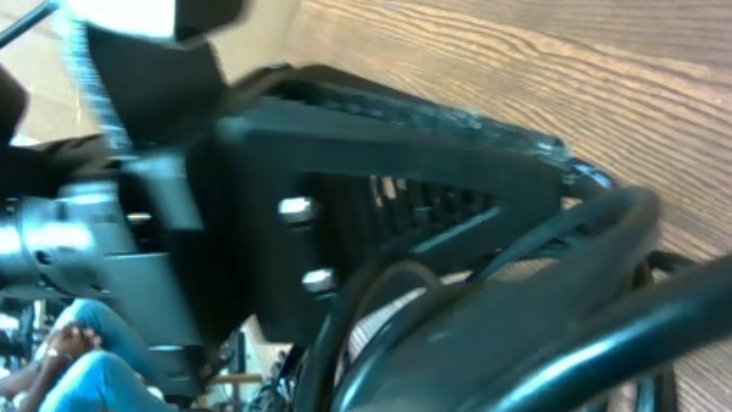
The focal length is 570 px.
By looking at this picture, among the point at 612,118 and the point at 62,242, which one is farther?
the point at 612,118

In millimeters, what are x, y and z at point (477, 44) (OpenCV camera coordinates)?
(93, -136, 485)

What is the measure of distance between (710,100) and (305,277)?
10.52 inches

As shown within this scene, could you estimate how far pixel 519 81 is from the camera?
1.424 ft

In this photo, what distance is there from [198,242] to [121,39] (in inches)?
2.08

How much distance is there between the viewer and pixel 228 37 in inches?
33.11

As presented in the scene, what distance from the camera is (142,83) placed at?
142 millimetres

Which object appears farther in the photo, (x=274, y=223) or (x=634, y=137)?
(x=634, y=137)

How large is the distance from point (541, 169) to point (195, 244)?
89 mm

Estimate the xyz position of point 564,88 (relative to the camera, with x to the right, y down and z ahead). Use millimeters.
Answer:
(135, -80, 396)

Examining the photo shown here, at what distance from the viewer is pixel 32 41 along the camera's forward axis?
0.715 metres

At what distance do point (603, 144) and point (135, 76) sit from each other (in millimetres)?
300

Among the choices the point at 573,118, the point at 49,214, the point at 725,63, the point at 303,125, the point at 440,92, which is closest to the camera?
the point at 303,125

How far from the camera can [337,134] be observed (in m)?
0.140

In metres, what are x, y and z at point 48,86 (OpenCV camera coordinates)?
(-0.428, -0.160, 0.740)

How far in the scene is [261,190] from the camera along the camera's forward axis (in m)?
0.143

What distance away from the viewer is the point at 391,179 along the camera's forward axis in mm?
149

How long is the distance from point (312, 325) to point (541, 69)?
0.323 meters

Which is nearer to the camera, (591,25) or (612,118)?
(612,118)

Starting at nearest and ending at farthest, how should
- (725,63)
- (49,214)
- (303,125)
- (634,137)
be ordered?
1. (303,125)
2. (49,214)
3. (725,63)
4. (634,137)

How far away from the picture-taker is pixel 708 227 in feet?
0.969

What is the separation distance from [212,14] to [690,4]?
1.013ft

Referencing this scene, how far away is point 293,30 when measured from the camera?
84.9 centimetres
